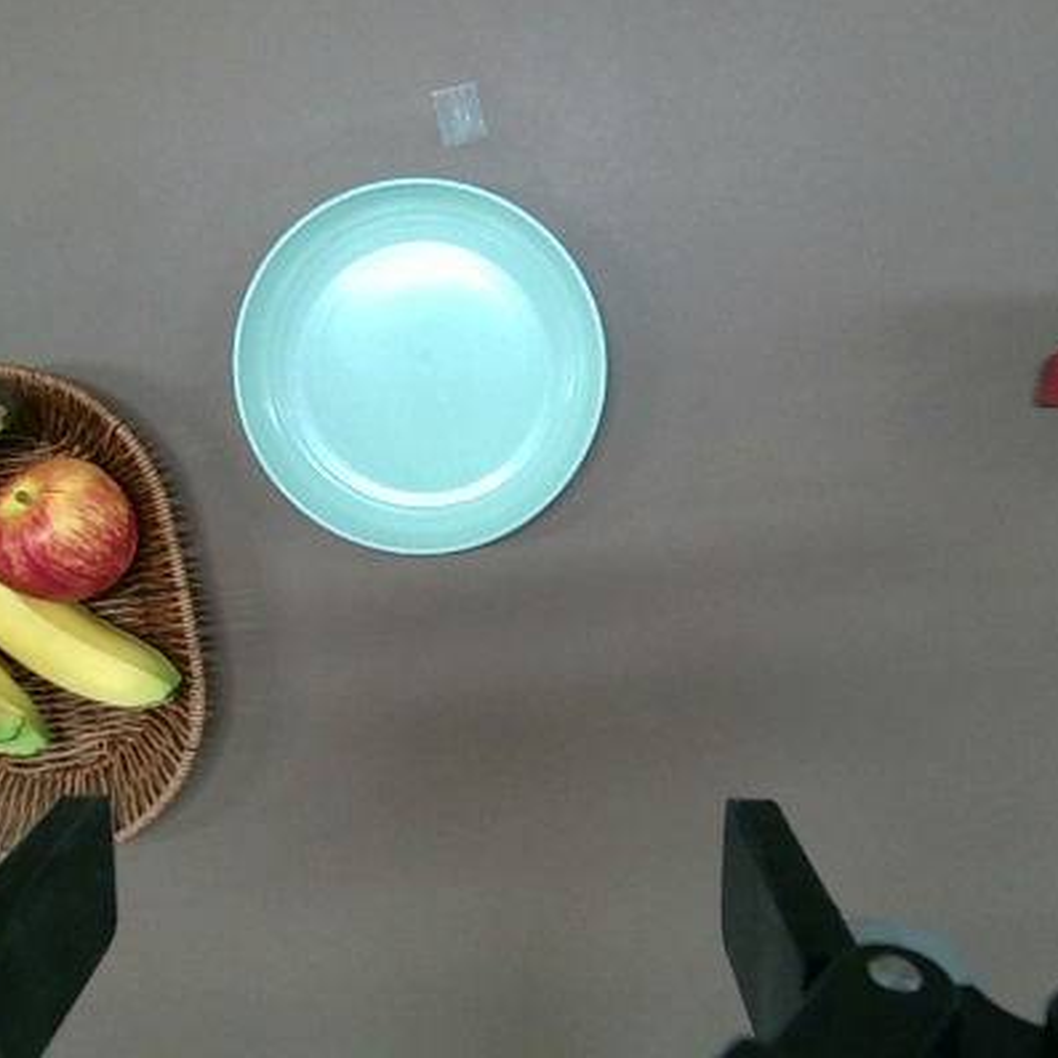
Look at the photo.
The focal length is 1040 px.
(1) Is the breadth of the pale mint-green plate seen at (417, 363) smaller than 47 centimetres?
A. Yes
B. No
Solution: A. Yes
